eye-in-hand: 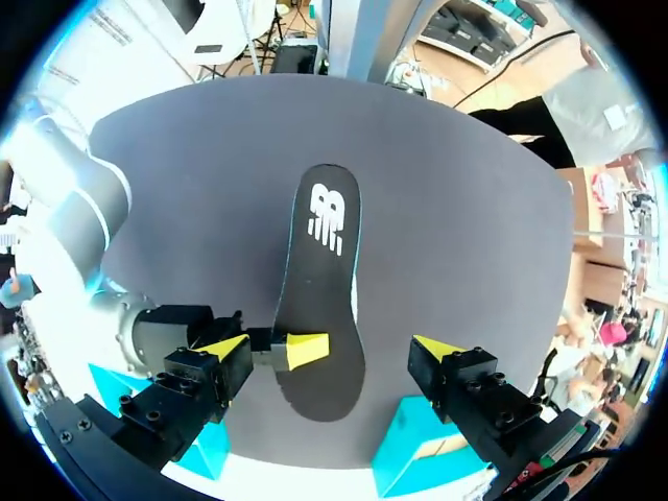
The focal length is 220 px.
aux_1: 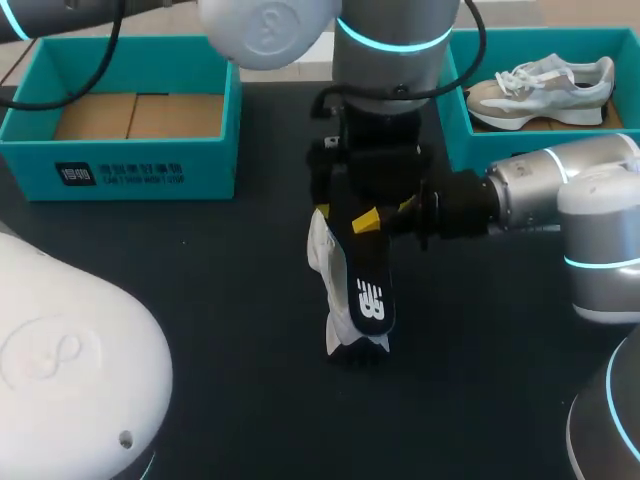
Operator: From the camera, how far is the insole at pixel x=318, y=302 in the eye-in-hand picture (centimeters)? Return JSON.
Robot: {"value_cm": 18.3}
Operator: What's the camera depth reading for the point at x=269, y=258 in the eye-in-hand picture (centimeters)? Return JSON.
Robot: {"value_cm": 36.1}
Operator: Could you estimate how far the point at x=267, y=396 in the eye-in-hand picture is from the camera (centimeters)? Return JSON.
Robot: {"value_cm": 38.4}
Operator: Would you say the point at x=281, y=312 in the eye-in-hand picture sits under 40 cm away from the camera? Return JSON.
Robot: {"value": true}
